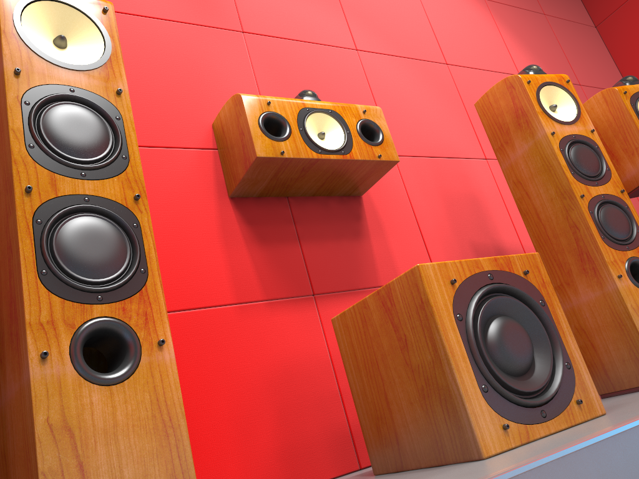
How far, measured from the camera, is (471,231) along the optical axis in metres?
2.10

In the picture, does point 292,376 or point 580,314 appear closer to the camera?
point 292,376

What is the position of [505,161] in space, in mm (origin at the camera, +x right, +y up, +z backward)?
(621, 261, -1846)

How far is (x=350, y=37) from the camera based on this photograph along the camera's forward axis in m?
2.26

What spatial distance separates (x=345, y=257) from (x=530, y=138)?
0.69 meters

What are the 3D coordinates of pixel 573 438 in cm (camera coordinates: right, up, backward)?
(41, -32, -89)

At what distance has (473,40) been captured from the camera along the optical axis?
2.70 metres

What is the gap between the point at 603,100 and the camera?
2.09 m

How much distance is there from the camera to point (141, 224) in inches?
35.9

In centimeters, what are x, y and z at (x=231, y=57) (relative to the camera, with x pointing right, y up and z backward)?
(-30, 63, -190)

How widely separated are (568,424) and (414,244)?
0.95 m

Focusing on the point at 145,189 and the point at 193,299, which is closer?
the point at 145,189

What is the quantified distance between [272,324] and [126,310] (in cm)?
74

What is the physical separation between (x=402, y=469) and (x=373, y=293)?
14.2 inches

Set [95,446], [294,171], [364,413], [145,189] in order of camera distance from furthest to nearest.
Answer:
1. [294,171]
2. [364,413]
3. [145,189]
4. [95,446]

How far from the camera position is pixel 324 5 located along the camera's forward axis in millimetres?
2268

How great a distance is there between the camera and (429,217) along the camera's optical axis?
6.65ft

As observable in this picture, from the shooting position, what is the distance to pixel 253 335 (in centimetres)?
150

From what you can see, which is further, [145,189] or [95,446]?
[145,189]

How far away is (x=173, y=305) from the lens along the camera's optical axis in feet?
4.71

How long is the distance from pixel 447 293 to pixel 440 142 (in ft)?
4.29

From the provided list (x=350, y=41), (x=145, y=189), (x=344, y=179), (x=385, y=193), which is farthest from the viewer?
(x=350, y=41)

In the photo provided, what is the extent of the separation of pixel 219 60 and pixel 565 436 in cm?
152
